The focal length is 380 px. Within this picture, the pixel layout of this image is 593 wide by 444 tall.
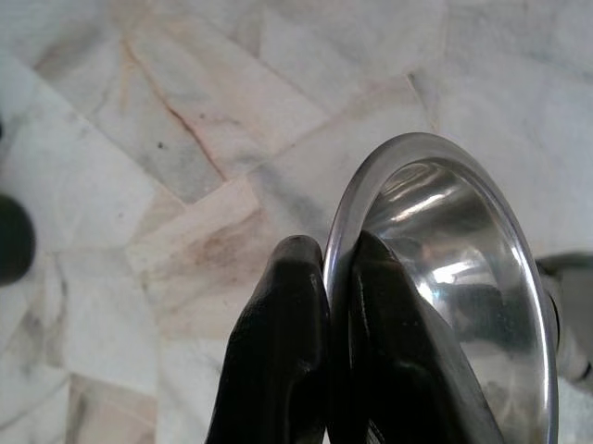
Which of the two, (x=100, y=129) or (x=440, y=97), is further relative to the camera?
(x=100, y=129)

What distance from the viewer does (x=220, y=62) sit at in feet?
2.583

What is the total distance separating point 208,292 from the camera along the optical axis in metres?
0.808

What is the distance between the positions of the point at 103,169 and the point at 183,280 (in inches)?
12.73

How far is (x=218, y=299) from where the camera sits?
0.803 m

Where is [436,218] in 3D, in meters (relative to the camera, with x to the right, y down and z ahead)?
(0.055, -0.001, 0.147)

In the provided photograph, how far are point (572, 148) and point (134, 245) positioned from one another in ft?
2.866

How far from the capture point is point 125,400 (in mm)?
874

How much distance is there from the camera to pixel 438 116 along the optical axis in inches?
25.85

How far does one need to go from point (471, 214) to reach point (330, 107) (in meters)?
0.598

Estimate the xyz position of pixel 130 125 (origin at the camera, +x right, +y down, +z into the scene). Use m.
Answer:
(-0.379, -0.219, 0.843)

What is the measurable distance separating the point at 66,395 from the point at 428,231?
1.075 metres

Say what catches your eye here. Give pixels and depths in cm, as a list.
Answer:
- steel bowl (463, 306): 15.6 cm

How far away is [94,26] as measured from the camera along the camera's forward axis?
0.852 metres

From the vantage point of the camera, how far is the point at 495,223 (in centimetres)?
15.0

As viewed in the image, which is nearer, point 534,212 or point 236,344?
point 236,344

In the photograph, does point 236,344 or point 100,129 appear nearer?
point 236,344

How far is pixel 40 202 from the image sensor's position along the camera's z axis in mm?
915
